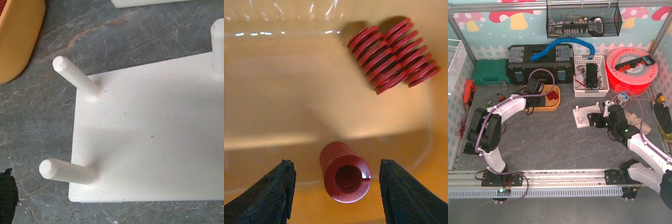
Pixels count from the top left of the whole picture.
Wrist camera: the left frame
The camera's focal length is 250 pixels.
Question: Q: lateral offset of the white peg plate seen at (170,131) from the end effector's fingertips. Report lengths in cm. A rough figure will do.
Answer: Right 4 cm

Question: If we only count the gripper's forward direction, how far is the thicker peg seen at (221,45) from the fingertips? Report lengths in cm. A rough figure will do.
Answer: 9 cm

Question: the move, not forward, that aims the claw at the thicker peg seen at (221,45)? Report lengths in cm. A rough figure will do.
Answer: Right 6 cm; up 3 cm

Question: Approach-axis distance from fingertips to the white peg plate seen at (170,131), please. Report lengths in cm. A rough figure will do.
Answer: 10 cm

